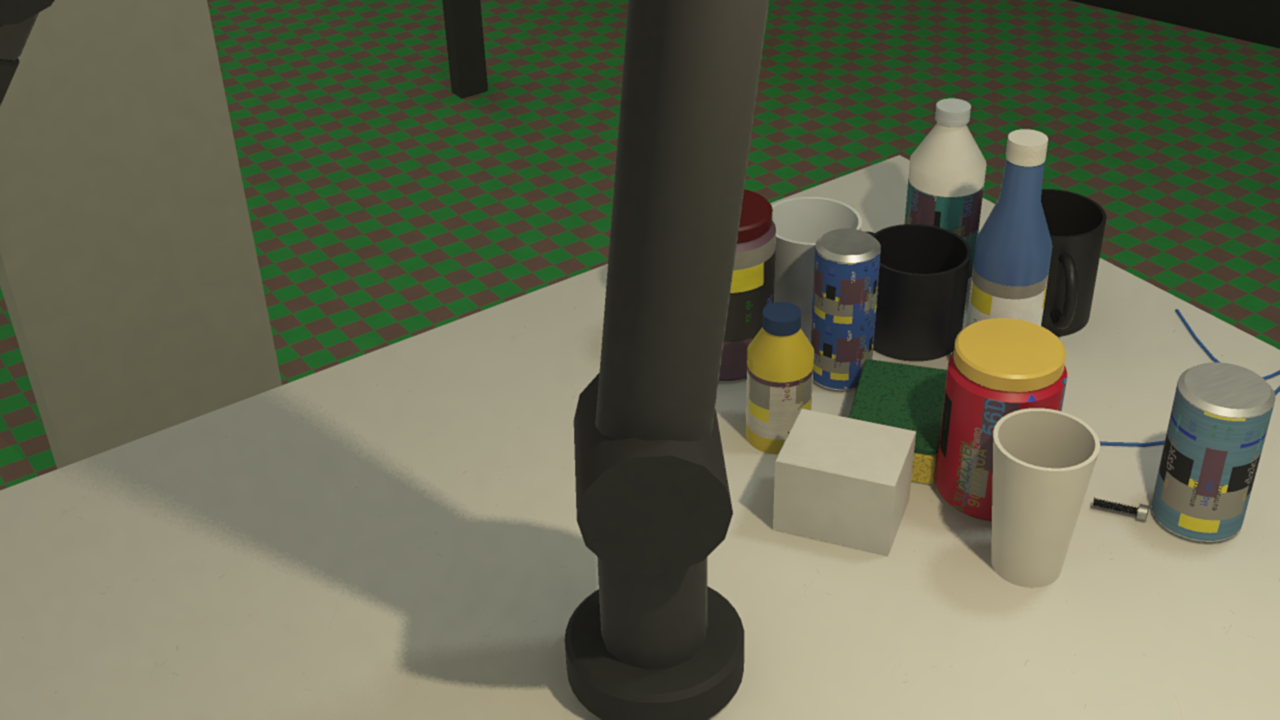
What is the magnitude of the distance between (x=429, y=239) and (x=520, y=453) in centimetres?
172.8

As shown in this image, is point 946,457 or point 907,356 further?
point 907,356

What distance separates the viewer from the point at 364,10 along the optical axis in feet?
12.807

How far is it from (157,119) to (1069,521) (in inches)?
56.92

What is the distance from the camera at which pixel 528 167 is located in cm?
313.2

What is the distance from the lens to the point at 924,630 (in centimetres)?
104.0

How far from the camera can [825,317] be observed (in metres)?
1.239

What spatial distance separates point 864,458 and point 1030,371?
0.438 feet

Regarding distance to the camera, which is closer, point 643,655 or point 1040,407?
point 643,655

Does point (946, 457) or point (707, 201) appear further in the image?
point (946, 457)

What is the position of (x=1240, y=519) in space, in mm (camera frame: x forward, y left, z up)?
(1101, -442, -117)

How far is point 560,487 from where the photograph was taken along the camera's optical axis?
46.46 inches

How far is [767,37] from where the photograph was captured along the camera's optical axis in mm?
3684

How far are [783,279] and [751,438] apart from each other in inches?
6.76

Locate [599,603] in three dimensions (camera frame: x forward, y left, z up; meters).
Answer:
(1.020, 0.028, -0.166)

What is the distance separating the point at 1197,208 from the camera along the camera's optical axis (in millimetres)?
2914

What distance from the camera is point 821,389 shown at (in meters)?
1.281

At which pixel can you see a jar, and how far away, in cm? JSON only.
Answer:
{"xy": [985, 394], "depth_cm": 107.0}
